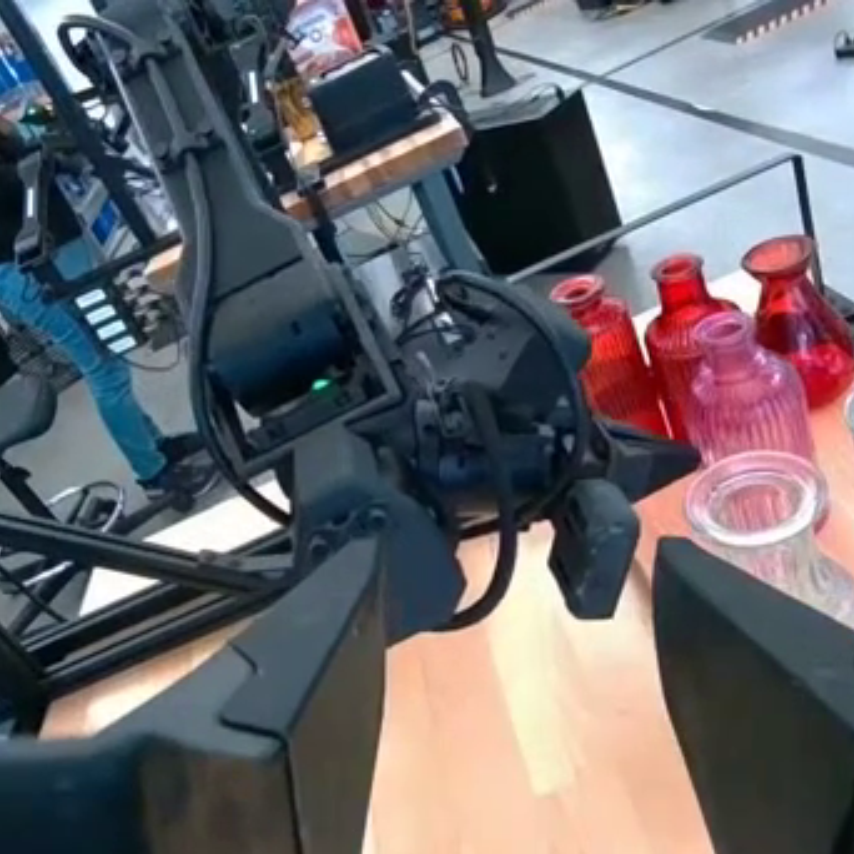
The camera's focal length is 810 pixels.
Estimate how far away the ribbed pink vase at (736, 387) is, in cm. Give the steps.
Physical size ≈ 5.7 cm
Edge pixels: (691, 388), (801, 386)
Apparent size = √((801 − 691)² + (388 − 386)²) = 110 px
Depth = focal length × physical size ÷ apparent size = 810 × 5.7 ÷ 110 = 42.0 cm
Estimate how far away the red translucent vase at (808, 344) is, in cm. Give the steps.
Physical size ≈ 10.7 cm
Edge pixels: (766, 244), (832, 400)
Apparent size = √((832 − 766)² + (400 − 244)²) = 169 px
Depth = focal length × physical size ÷ apparent size = 810 × 10.7 ÷ 169 = 51.3 cm
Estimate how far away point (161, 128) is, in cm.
36.8
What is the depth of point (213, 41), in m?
0.404
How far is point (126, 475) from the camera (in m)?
2.919
